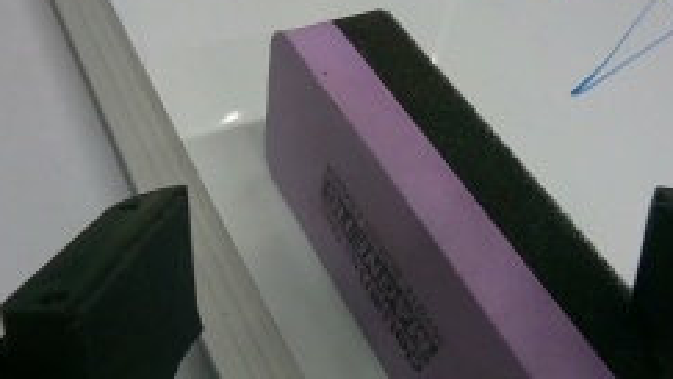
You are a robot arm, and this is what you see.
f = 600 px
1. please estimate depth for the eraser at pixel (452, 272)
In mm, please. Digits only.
105
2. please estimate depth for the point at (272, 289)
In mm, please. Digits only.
154
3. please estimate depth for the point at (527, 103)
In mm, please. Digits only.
210
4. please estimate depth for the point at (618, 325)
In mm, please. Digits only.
85
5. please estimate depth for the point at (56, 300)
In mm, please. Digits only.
68
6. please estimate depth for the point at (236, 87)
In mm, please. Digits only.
197
